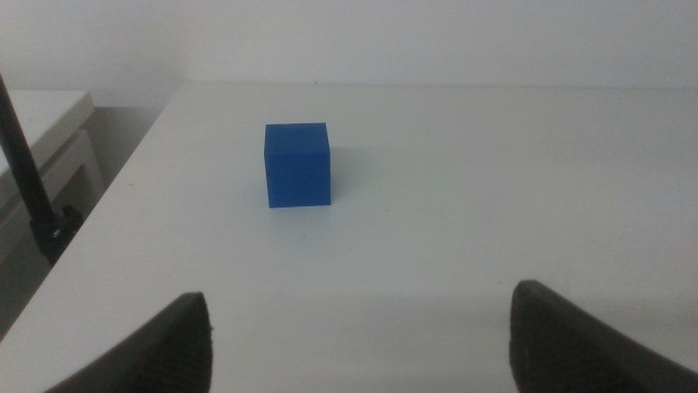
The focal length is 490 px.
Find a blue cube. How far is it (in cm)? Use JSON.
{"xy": [297, 142], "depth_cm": 38.5}
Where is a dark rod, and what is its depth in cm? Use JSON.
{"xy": [17, 153], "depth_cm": 41.9}
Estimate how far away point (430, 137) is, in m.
0.511
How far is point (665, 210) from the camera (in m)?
0.403
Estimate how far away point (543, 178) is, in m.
0.443
